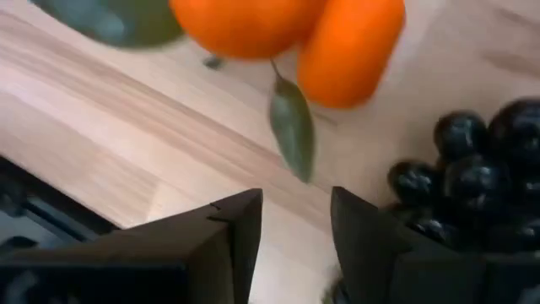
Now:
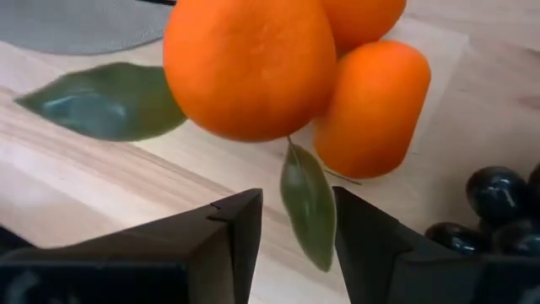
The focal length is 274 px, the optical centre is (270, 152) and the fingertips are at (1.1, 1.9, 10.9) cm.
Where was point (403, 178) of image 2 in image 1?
[377, 116]
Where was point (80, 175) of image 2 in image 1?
[74, 102]
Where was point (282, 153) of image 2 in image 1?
[268, 88]
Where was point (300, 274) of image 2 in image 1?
[292, 213]
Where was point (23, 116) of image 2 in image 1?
[19, 39]
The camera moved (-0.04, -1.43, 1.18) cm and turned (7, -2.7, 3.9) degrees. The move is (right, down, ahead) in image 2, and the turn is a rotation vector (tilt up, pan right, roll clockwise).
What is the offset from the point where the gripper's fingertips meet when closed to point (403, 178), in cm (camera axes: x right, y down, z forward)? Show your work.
Match in image 1: (377, 116)
Lens distortion: small
Corrected for the turn = (377, 116) rotated by (-7, 2.7, -3.9) degrees = (389, 142)
Parallax in y = 142 - 178 = -36 px
Pixels from centre = 142 - 152 = -10 px
Depth = (focal length × move down - pixels from centre × move ahead) / parallax = (274 × (-1.43) - (-10) × 1.18) / (-36) = (-391.82 - (-11.8)) / (-36) = -380.02 / (-36) = 10.6 cm
Right of the camera = (x - centre x) × depth / focal length = (403 - 270) × 10.6 / 274 = 5.1 cm
Down from the camera = (y - centre y) × depth / focal length = (178 - 152) × 10.6 / 274 = 1.0 cm
Offset = (right, down, depth) - fingertips = (5.1, 1.0, 10.6) - (1.1, 1.9, 10.9) = (4.0, -0.9, -0.3) cm
If I closed now, would that point be between the fingertips? maybe
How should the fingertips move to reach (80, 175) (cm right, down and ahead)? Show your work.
Match in image 1: (74, 102)
Lens distortion: small
Corrected for the turn = (74, 102) rotated by (-7, 2.7, -3.9) degrees = (93, 149)
Parallax in y = 149 - 175 = -26 px
Pixels from centre = 149 - 152 = -3 px
Depth = (focal length × move down - pixels from centre × move ahead) / parallax = (274 × (-1.43) - (-3) × 1.18) / (-26) = (-391.82 - (-3.54)) / (-26) = -388.28 / (-26) = 14.9 cm
Right of the camera ≈ -10.5 cm
Down from the camera ≈ 1.3 cm
Offset = (right, down, depth) - fingertips = (-10.5, 1.3, 14.9) - (1.1, 1.9, 10.9) = (-11.6, -0.6, 4.0) cm
If I closed now, would that point be between the fingertips? no
